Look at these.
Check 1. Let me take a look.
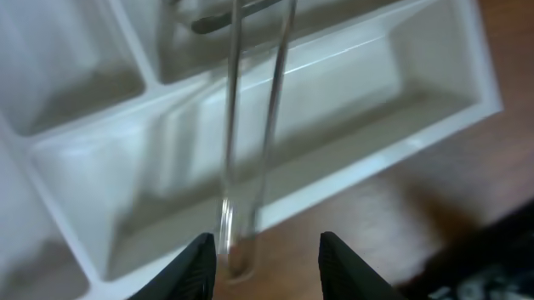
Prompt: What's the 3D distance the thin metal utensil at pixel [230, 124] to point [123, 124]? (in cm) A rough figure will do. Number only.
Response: 8

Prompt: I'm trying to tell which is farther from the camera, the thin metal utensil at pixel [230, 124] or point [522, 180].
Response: point [522, 180]

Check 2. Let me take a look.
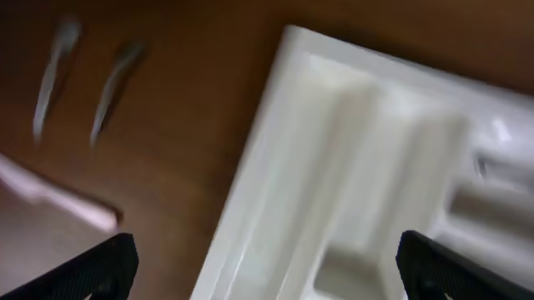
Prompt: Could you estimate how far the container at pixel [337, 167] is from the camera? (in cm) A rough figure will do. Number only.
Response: 29

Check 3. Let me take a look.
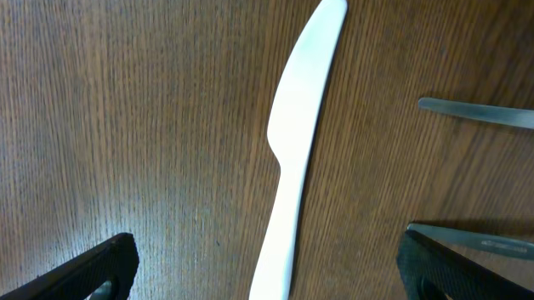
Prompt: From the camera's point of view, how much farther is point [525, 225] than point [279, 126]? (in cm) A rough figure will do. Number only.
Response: 2

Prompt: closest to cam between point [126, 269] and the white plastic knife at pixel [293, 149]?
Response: point [126, 269]

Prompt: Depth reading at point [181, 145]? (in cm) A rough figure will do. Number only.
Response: 14

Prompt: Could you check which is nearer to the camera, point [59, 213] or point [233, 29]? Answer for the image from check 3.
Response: point [233, 29]

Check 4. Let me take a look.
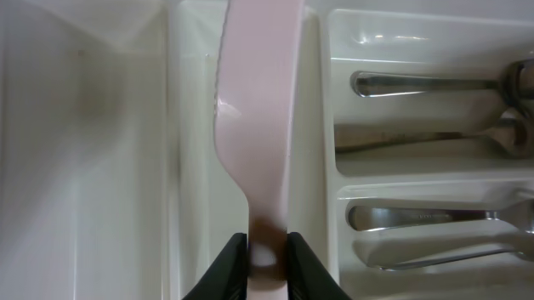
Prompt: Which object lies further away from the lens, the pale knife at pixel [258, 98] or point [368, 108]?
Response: point [368, 108]

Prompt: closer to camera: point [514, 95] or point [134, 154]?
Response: point [134, 154]

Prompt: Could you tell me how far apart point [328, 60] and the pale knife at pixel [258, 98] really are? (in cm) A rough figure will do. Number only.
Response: 10

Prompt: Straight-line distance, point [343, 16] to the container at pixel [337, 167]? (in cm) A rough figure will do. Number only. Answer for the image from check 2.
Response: 16

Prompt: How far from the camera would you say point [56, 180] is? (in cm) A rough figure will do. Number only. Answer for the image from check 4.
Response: 17

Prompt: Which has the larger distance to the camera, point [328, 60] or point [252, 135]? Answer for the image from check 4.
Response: point [328, 60]

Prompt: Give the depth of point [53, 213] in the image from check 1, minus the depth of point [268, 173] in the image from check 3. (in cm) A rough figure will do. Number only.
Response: 2

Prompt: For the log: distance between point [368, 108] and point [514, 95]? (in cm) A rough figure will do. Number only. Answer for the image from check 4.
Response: 13

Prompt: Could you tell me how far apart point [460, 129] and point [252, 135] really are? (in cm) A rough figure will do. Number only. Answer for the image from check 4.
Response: 21

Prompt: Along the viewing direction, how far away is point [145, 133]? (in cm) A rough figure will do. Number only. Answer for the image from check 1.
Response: 21

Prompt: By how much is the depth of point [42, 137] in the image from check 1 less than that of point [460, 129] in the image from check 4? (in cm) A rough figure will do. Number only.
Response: 5

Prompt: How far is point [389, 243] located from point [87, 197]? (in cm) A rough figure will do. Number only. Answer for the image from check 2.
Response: 34

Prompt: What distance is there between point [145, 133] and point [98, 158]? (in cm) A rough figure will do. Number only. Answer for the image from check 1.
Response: 4

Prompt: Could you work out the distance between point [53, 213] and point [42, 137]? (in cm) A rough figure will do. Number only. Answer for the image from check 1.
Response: 5

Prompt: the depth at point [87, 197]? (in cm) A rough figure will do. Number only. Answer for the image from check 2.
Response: 32

